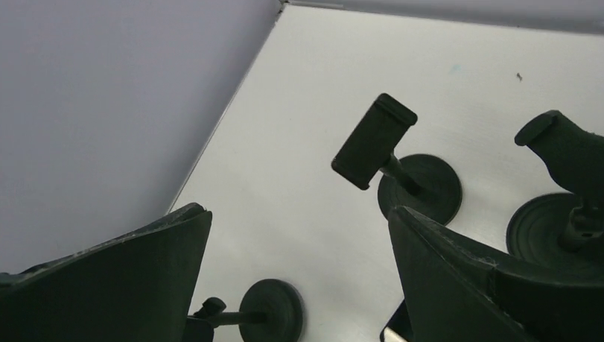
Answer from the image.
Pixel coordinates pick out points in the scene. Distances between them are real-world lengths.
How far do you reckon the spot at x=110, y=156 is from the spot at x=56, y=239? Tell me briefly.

About 201 millimeters.

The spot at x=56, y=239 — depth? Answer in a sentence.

The spot at x=56, y=239 sits about 654 millimeters away.

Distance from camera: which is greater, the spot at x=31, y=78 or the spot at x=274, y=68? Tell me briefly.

Farther: the spot at x=274, y=68

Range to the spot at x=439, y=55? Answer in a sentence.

The depth is 494 millimeters.

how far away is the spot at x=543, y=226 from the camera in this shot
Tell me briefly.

347 millimeters or so.

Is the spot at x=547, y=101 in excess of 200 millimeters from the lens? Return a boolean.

true

